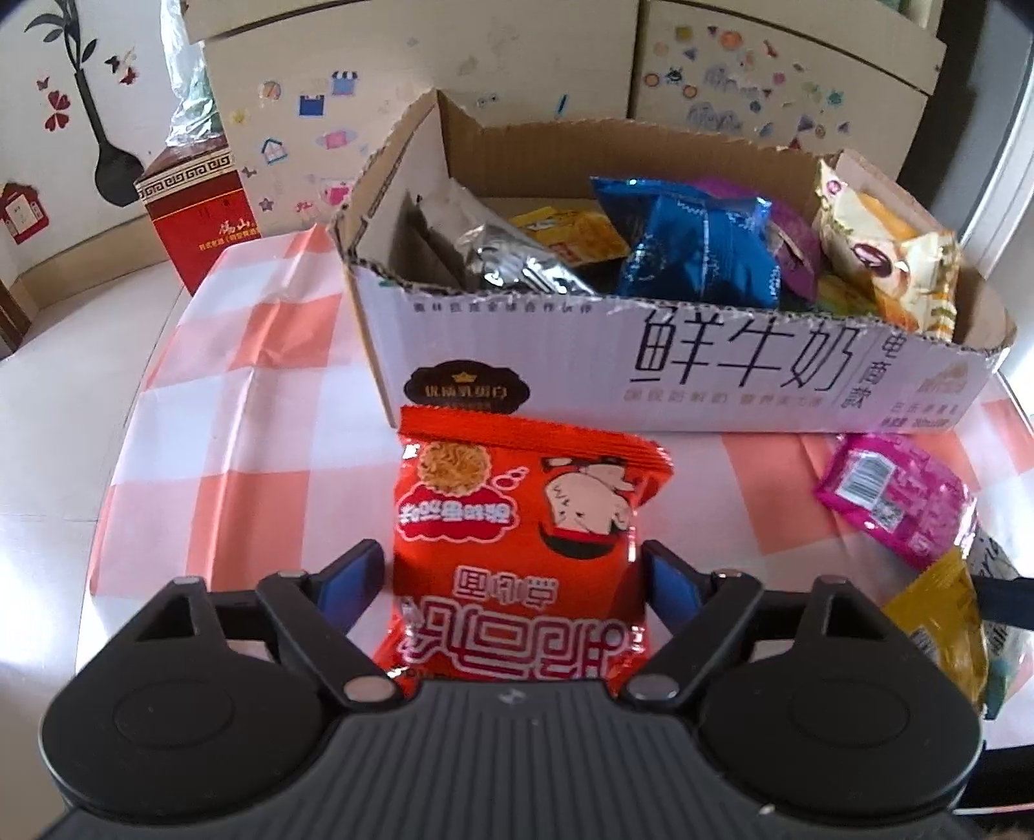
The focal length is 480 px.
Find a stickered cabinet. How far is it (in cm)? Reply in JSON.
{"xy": [452, 78], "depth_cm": 22.8}
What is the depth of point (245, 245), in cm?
29.1
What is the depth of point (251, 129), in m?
0.231
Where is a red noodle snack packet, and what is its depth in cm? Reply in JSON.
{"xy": [517, 557], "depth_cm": 12.6}
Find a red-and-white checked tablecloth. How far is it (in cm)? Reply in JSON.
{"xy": [258, 419], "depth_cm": 18.9}
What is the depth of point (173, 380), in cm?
20.5
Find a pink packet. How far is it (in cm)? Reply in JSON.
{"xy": [897, 497], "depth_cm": 14.9}
